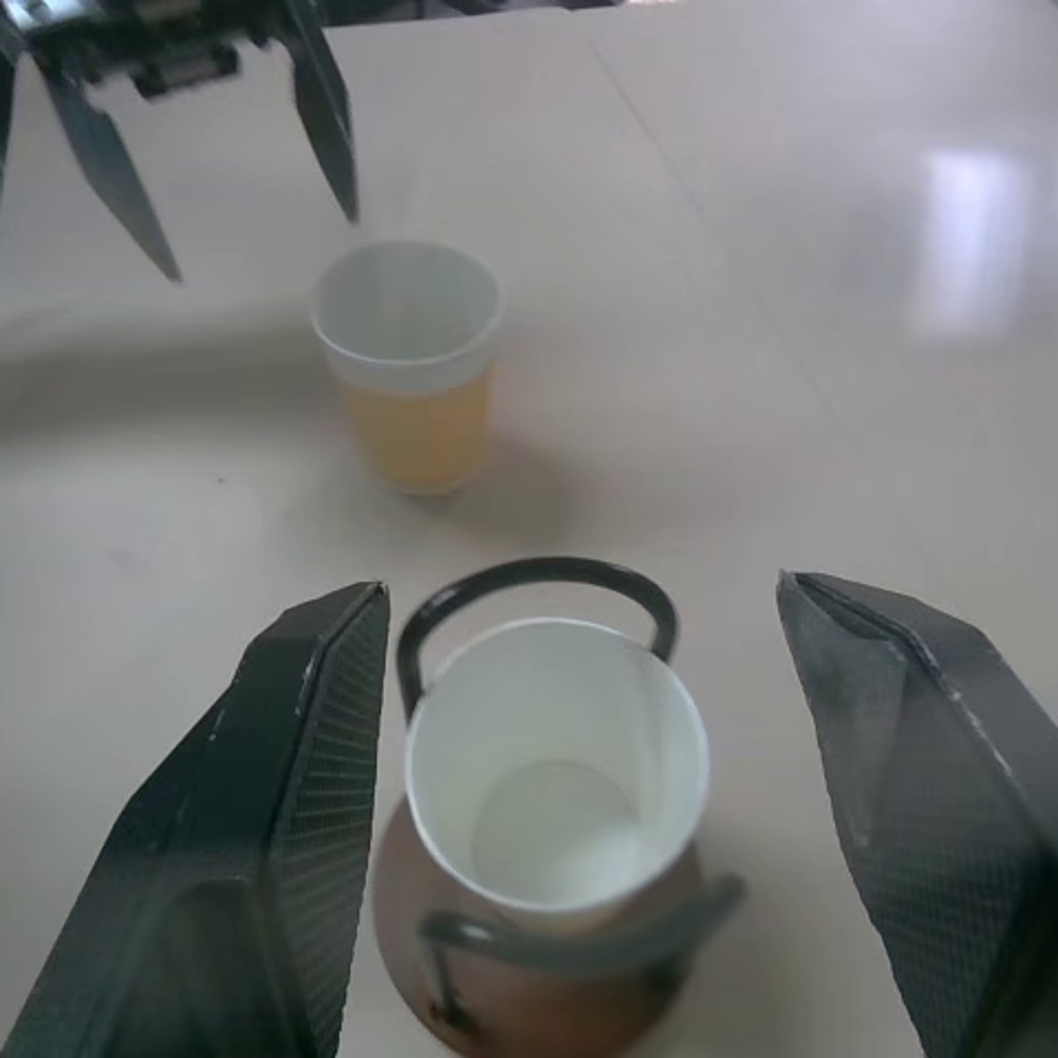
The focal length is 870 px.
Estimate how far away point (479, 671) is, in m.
0.238
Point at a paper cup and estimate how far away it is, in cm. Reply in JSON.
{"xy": [408, 314], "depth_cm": 34.8}
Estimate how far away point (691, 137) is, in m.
0.559
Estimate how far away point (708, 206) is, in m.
0.514
